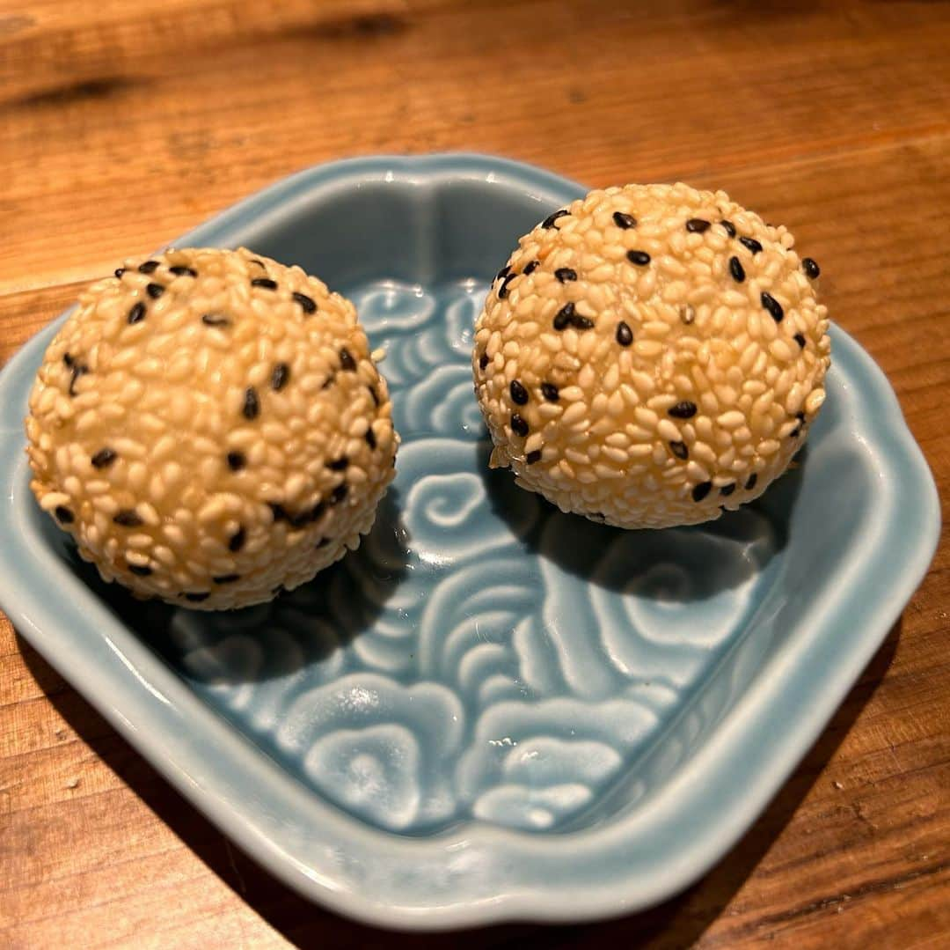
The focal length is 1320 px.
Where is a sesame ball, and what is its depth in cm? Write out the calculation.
Location: (211, 428)
Endpoints: (32, 393), (393, 462)
Size in the image = √((393 - 32)² + (462 - 393)²) = 368 px
Real size ≈ 4.5 cm
Depth = focal length · real size / size in the image = 1320 · 4.5 / 368 = 16.1 cm
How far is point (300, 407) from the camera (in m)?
0.161
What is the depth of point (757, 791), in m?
0.150
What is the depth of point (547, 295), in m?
0.172
